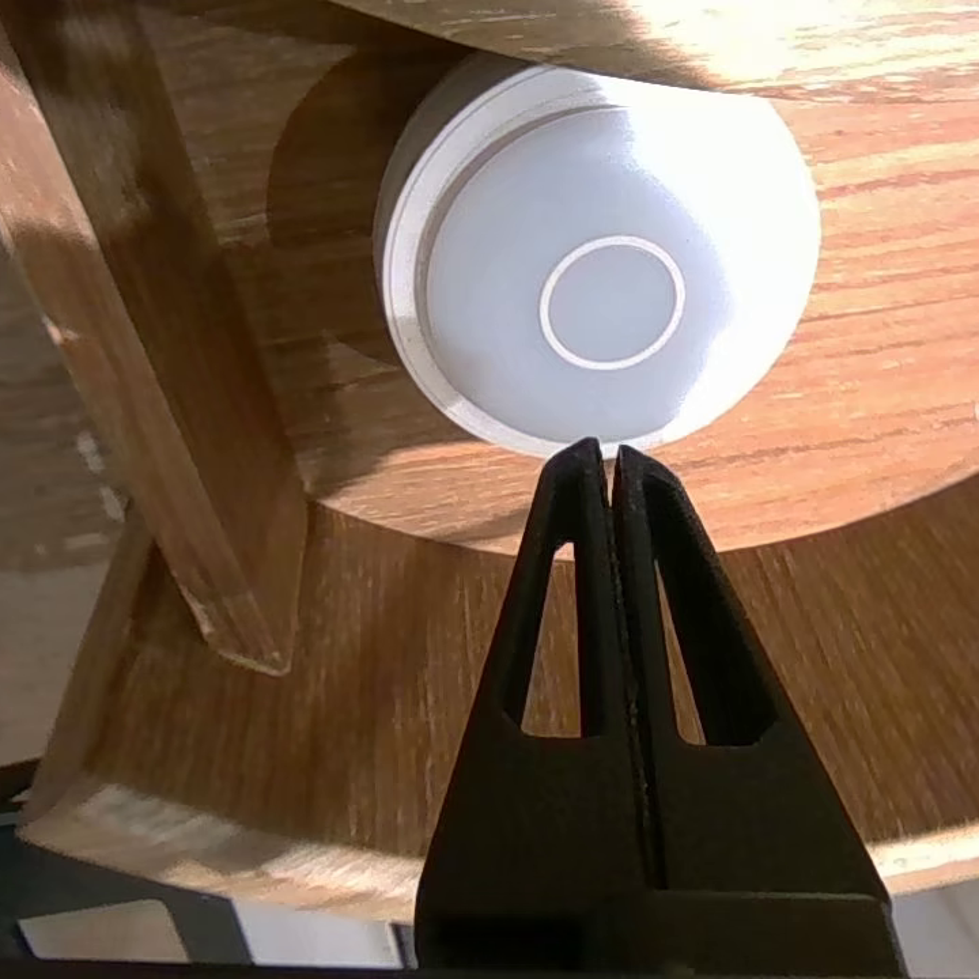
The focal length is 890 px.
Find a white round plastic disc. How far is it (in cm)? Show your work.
Pixel: (603, 273)
Opposite edges: (373, 233), (807, 302)
Size in the image = √((807 − 373)² + (302 − 233)²) = 439 px
True size ≈ 8.3 cm
Distance from the camera = focal length × true size / size in the image = 890 × 8.3 / 439 = 16.8 cm
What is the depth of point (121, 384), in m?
0.148
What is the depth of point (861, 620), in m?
0.242
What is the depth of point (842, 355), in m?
0.236
